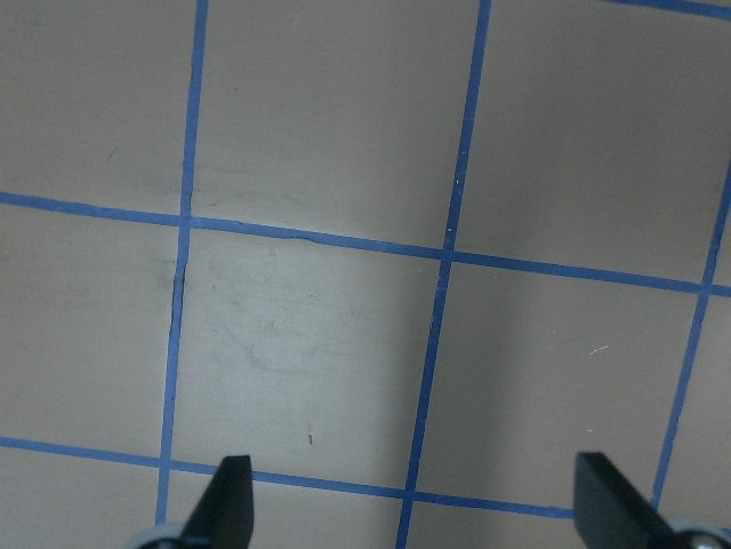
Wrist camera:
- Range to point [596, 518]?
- 131mm.
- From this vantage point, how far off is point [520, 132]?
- 466mm.
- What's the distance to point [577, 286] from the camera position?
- 486mm.
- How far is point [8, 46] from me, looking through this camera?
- 457mm.
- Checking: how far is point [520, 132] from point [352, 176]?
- 153mm.
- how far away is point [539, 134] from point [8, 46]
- 471mm.
